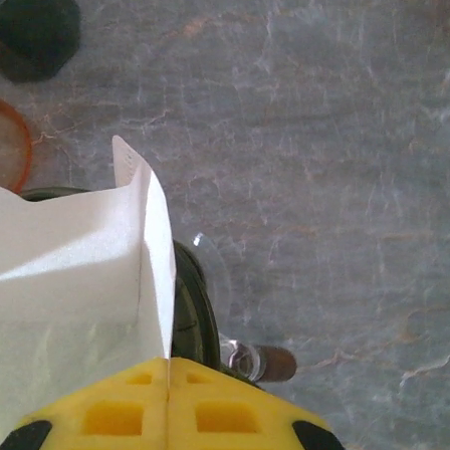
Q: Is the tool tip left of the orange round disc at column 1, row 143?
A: no
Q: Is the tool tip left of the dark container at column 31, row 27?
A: no
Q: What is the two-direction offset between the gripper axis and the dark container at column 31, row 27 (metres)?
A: left: 0.101; up: 0.081
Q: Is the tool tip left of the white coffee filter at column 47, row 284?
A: no
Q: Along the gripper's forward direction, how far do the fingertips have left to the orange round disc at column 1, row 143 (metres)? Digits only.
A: 0.269
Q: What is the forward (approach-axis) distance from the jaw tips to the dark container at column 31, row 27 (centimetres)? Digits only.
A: 24.9
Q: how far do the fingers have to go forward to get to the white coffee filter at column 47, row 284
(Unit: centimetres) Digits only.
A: 3.3
